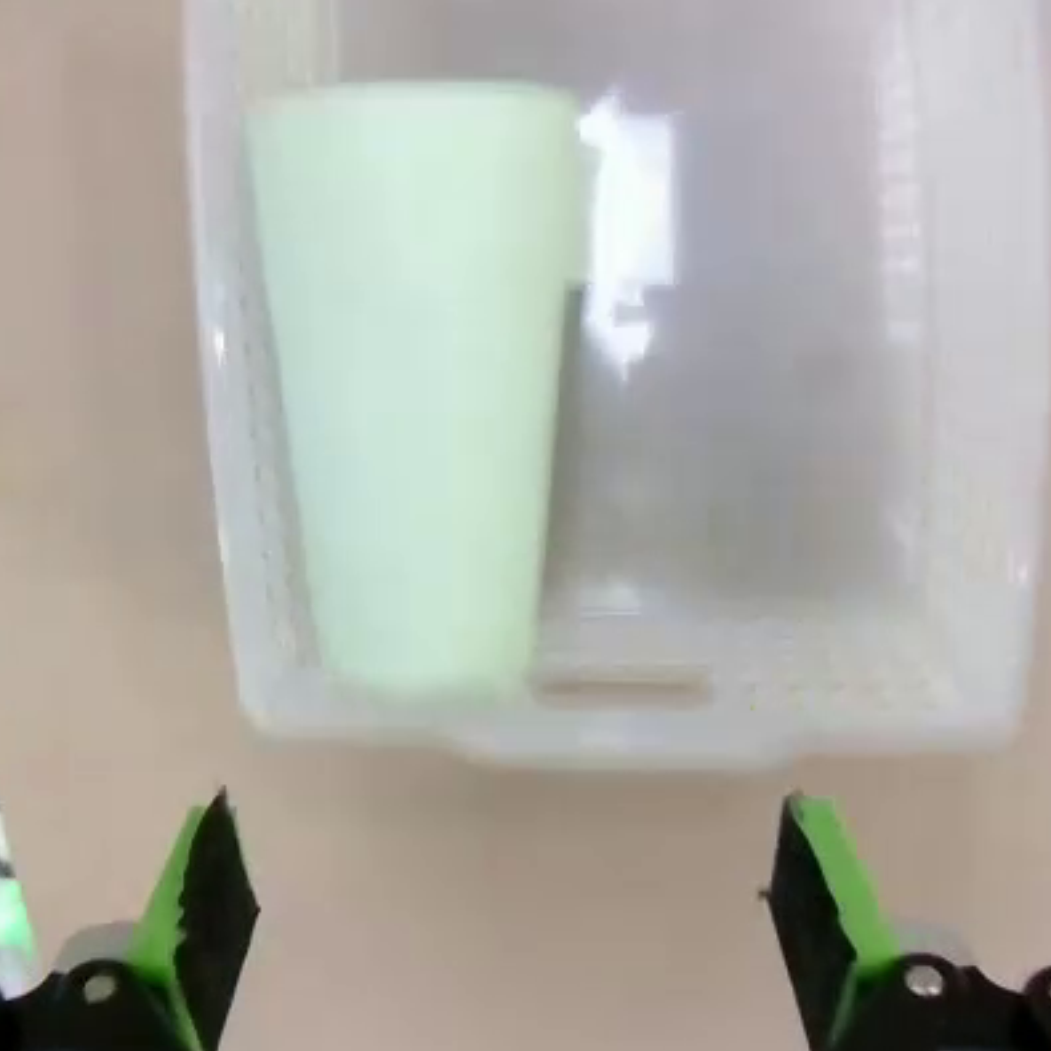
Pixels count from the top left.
> Width of the cup located at column 421, row 368 please. Answer in a sentence.
The real-world width of the cup located at column 421, row 368 is close to 6.9 centimeters.
> What's the range from the camera to the cup located at column 421, row 368? Answer in a sentence.
The cup located at column 421, row 368 appears at a camera distance of 21.7 centimeters.
